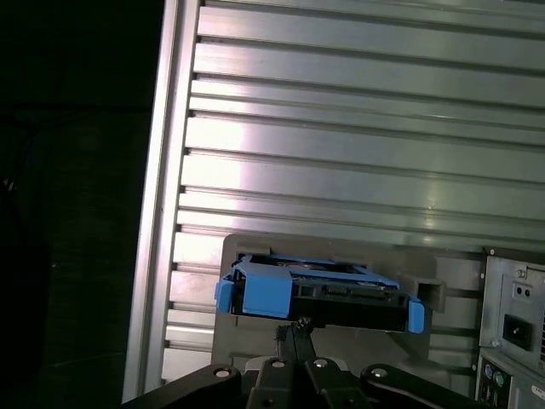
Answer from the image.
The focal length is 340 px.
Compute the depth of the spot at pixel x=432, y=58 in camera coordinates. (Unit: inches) 13.8 in
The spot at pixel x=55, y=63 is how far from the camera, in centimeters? 116.9 cm
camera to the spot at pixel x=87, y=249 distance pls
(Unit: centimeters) 115.4 cm
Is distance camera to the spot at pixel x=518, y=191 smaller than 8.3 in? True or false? false
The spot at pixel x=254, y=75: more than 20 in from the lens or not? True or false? false
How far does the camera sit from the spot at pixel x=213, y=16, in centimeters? 35.2 cm
